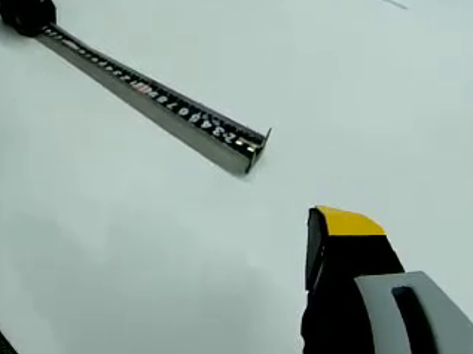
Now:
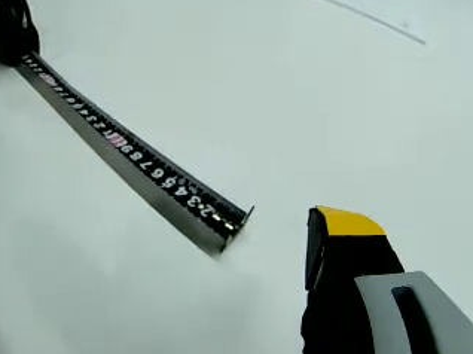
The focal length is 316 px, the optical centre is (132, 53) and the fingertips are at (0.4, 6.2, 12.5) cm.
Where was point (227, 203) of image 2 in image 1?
[247, 130]
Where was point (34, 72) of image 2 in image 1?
[55, 39]
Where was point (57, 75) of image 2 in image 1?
[77, 40]
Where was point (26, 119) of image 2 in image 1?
[51, 84]
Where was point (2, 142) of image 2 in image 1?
[33, 102]
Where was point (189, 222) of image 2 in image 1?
[215, 151]
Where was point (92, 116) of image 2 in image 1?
[117, 71]
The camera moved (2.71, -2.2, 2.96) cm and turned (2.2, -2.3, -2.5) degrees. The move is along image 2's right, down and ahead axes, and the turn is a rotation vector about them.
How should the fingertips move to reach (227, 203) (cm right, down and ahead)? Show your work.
Match in image 1: (247, 130)
Lens distortion: too large to triangulate
Estimated depth ≈ 15.7 cm
Right of the camera ≈ 5.3 cm
Down from the camera ≈ 8.4 cm
From the fingertips = (right, down, depth) - fingertips = (5.3, 8.4, 15.7) - (0.4, 6.2, 12.5) = (4.9, 2.2, 3.2) cm
Between the fingers? no
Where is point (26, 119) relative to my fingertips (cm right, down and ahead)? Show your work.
Match in image 1: (51, 84)
Lens distortion: too large to triangulate
Estimated depth ≈ 24.2 cm
Right of the camera ≈ -8.6 cm
Down from the camera ≈ 5.4 cm
From the fingertips = (right, down, depth) - fingertips = (-8.6, 5.4, 24.2) - (0.4, 6.2, 12.5) = (-9.0, -0.8, 11.7) cm
Between the fingers? no
